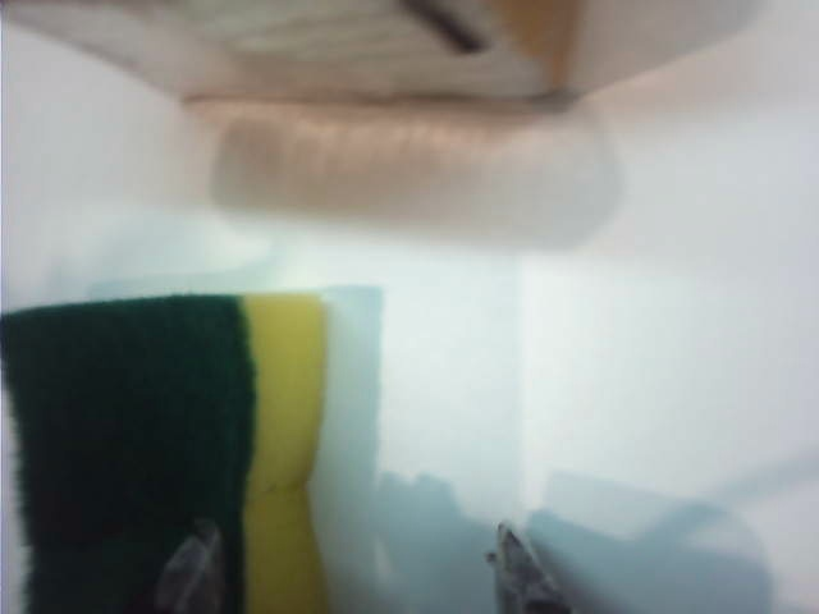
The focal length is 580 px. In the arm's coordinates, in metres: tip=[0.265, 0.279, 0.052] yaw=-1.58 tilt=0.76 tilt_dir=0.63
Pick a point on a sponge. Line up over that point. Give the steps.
Sponge: at (166, 412)
Where the gripper would land: (438, 493)
Error right in the image: about -0.045 m
Error up in the image: about 0.016 m
Image right, in the arm's axes = (cos(yaw), sin(yaw)) = (cos(-1.58), sin(-1.58)) = (-0.009, -1.000)
Image up, in the arm's axes = (-sin(yaw), cos(yaw)) = (1.000, -0.009)
Move = error right * image right + error up * image up = -0.045 * (-0.009, -1.000) + 0.016 * (1.000, -0.009) = (0.016, 0.045) m
New position = tip + move = (0.265, 0.279) + (0.016, 0.045) = (0.281, 0.324) m
Distance to move = sqrt(0.016^2 + 0.045^2) = 0.048 m
Lined up to begin with (within 0.02 m)? 0.048 >= 0.02, so no
